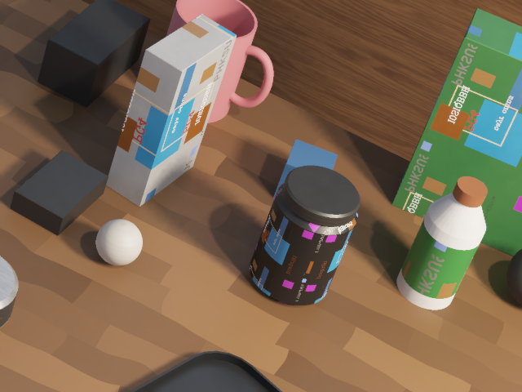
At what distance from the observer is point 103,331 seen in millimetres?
1509

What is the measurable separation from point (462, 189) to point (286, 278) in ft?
0.602

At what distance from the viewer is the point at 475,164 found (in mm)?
1716

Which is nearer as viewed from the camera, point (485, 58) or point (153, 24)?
point (485, 58)

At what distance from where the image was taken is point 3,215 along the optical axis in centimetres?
158.9

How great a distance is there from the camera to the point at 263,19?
220.2 centimetres

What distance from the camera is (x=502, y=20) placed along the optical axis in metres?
1.686

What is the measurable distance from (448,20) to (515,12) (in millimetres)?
87

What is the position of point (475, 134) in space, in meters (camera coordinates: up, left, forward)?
(0.061, -0.213, 1.697)

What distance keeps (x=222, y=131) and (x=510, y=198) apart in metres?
0.306

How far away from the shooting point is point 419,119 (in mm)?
2189

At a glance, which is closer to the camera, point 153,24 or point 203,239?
point 203,239

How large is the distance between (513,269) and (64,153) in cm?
45.3

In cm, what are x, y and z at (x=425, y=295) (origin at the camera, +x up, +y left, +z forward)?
(-9.6, -15.9, 165.0)

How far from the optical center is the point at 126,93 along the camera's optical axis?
5.870 ft

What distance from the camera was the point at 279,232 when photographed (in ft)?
5.125

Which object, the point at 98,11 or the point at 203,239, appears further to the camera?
the point at 98,11

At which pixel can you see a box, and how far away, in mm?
(59, 193), 1599 mm
